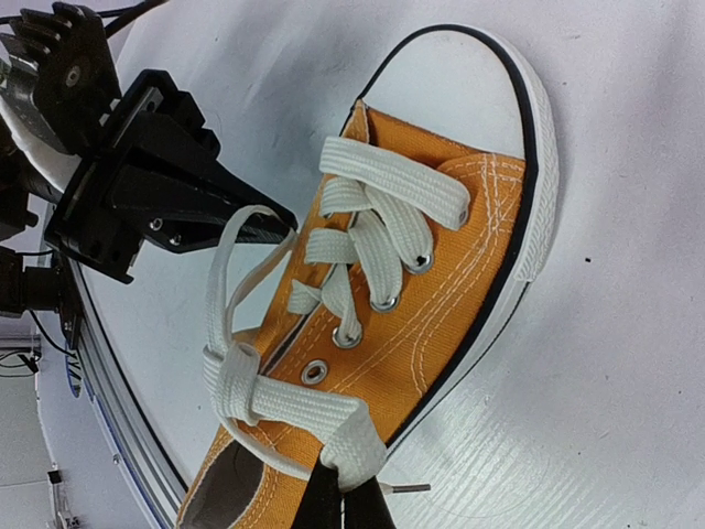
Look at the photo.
What's the 3D distance the spot at 237,229 to the spot at 608,427?
1. 3 inches 2. 6 inches 3. 1 inch
Answer:
2
Camera-to-spot at 77,279 range?
1. 17 inches 2. 37 inches
Answer:
1
quick check: the spot at 468,61 or the spot at 416,467 closer to cam?
1. the spot at 416,467 2. the spot at 468,61
Answer:
2
Please tell me whether the spot at 608,427 or the spot at 115,290 is farther from the camera.
1. the spot at 115,290 2. the spot at 608,427
Answer:
1
